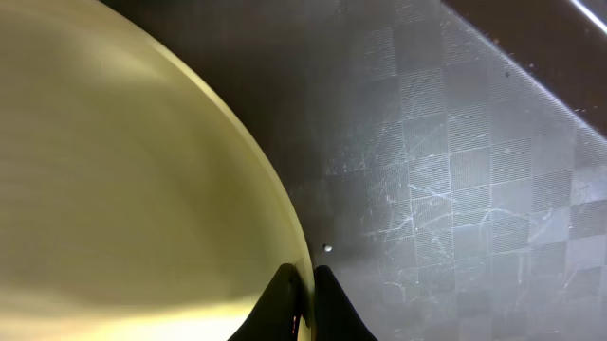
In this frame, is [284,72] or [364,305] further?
[364,305]

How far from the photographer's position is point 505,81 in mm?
84

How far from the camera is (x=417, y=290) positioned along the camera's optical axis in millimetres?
105

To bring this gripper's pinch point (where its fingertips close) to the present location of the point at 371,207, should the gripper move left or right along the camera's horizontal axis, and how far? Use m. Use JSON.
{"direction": "right", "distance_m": 0.021}

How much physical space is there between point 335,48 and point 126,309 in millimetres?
107

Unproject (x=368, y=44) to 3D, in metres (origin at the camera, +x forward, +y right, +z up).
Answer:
(0.081, 0.016, 0.033)

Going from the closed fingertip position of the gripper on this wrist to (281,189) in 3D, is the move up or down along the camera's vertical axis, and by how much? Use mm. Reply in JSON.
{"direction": "up", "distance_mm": 28}

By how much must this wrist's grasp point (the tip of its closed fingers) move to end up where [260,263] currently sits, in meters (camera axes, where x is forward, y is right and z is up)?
(0.003, -0.014, 0.004)

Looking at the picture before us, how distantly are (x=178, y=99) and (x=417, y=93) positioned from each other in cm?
6.5

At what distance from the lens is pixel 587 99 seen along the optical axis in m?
0.085

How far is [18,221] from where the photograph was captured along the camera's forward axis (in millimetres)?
93

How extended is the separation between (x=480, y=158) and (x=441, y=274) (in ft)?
0.134

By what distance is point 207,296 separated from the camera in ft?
0.336

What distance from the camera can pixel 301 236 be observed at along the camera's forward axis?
0.314ft

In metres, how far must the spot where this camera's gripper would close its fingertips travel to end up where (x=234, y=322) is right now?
0.032

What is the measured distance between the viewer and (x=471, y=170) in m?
0.092

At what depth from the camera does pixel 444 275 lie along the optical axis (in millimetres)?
103

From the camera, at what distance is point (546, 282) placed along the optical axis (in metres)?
0.105

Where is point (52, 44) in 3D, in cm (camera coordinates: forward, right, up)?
(7.8, -6.5, 3.3)

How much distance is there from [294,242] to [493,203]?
0.063 m

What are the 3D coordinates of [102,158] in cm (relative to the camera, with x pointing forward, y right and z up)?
(8.7, -5.8, 0.4)

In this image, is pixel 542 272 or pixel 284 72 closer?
pixel 284 72

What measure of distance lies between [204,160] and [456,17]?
7.8 cm
